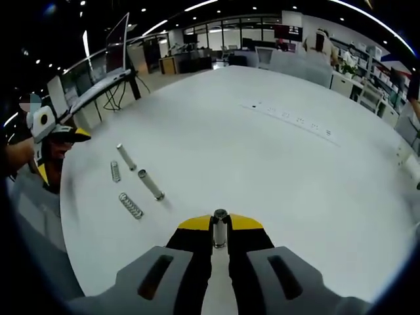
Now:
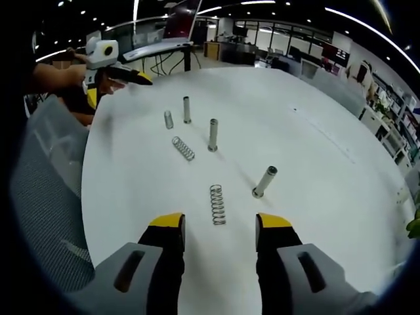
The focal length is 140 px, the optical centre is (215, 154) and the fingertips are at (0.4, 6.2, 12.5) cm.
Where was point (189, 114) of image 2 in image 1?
[131, 161]
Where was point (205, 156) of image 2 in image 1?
[153, 208]
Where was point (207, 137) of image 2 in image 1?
[152, 184]
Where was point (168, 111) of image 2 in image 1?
[114, 161]
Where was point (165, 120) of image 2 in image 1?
[112, 172]
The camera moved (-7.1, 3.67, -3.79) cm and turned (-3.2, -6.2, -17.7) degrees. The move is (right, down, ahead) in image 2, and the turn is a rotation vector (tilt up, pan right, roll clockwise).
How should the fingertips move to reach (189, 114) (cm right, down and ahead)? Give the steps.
In image 1: (131, 161)
Lens distortion: too large to triangulate
Depth by eye ≈ 27.2 cm
Right of the camera ≈ -5.3 cm
Down from the camera ≈ -8.2 cm
From the fingertips = (right, down, depth) − fingertips = (-5.3, -8.2, 27.2) − (0.4, 6.2, 12.5) = (-5.7, -14.4, 14.7) cm
Would the fingertips close on that exact spot? no
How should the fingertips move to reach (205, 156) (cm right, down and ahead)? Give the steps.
In image 1: (153, 208)
Lens distortion: too large to triangulate
Depth by eye ≈ 22.6 cm
Right of the camera = (x − centre x) × depth ÷ focal length = (205 − 215) × 22.6 ÷ 140 = -1.6 cm
Down from the camera = (y − centre y) × depth ÷ focal length = (156 − 154) × 22.6 ÷ 140 = 0.3 cm
From the fingertips = (right, down, depth) − fingertips = (-1.6, 0.3, 22.6) − (0.4, 6.2, 12.5) = (-2.0, -5.9, 10.1) cm
Would the fingertips close on that exact spot? no
